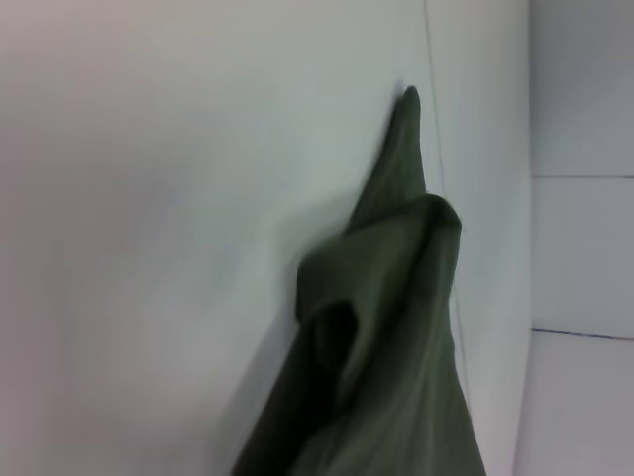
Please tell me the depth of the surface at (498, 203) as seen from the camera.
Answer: 721 mm
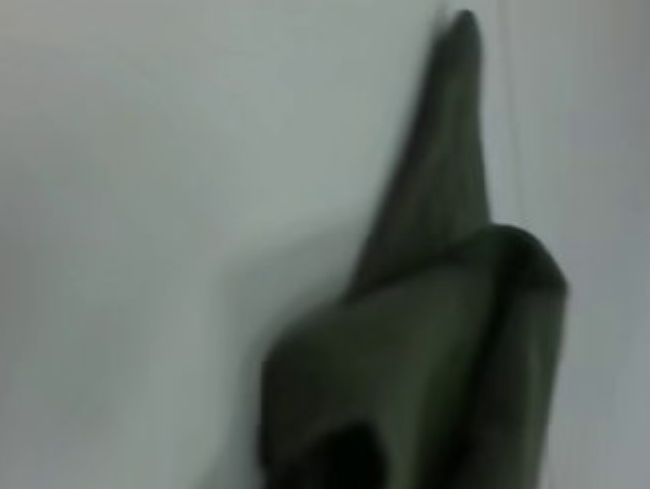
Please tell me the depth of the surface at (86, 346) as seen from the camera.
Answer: 175 mm
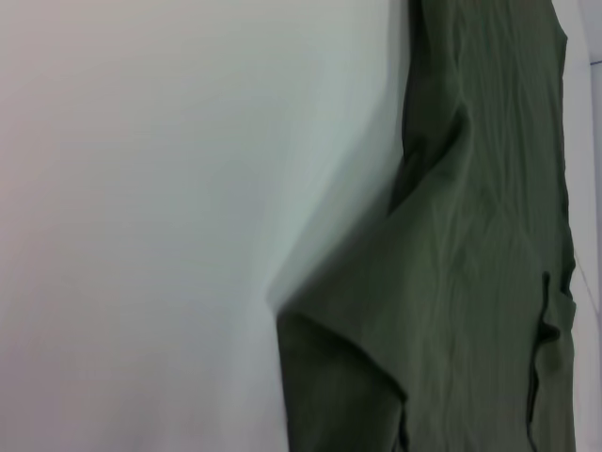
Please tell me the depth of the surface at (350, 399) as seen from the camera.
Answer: 213 mm
